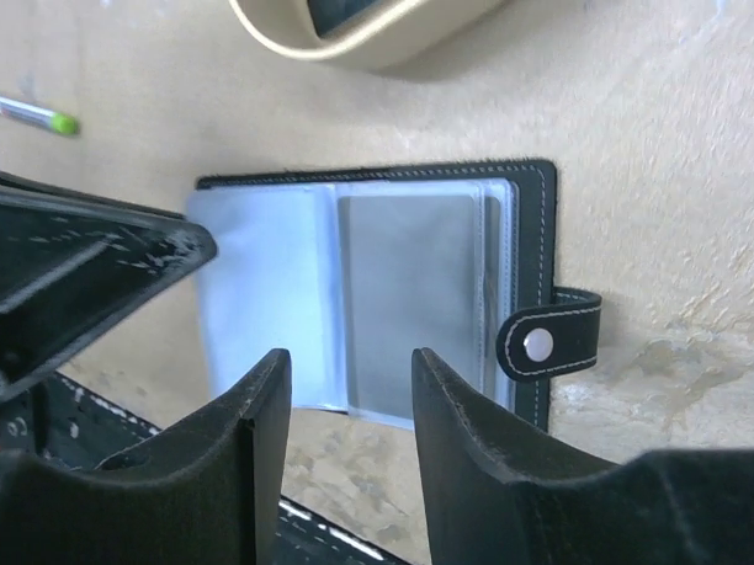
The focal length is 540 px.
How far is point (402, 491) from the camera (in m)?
0.232
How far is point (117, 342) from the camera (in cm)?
31.4
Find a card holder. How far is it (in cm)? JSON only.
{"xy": [380, 261], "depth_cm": 20.1}
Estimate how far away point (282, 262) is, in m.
0.227
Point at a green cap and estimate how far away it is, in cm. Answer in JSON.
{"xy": [60, 123], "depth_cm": 28.1}
